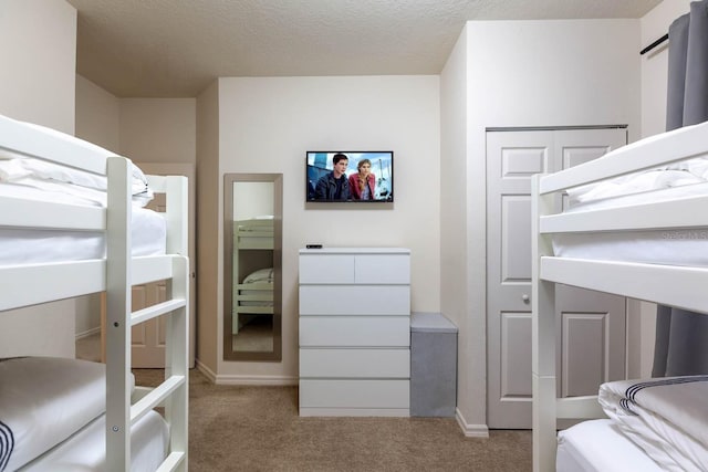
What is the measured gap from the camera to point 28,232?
0.71m

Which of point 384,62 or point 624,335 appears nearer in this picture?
point 624,335

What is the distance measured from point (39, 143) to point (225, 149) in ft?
7.47

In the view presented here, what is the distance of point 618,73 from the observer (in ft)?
6.93

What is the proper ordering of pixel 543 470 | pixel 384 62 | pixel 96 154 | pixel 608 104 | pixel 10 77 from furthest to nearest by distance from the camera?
1. pixel 384 62
2. pixel 608 104
3. pixel 10 77
4. pixel 543 470
5. pixel 96 154

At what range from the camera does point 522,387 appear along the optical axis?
214 centimetres

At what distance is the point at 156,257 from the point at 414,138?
2.29 m

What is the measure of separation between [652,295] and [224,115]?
119 inches

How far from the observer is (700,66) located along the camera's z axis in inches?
61.6

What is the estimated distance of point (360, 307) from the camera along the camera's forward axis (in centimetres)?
235

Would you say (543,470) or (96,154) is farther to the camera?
(543,470)

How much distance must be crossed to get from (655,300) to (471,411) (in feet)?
5.51

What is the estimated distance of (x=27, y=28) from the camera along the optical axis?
180 cm

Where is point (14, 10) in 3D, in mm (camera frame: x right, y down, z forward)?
(-1751, -1166, 1733)

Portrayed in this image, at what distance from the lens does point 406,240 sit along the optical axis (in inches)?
113

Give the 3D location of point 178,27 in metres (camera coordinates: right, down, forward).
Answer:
(-1.15, -1.37, 2.21)

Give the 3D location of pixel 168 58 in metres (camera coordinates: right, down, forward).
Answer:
(-1.42, -1.37, 2.58)

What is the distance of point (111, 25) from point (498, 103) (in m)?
2.57

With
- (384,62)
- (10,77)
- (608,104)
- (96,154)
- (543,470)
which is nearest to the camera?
(96,154)

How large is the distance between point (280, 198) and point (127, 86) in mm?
1763

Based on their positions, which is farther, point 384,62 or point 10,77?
point 384,62

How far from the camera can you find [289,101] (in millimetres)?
2877

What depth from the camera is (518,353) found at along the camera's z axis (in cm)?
215
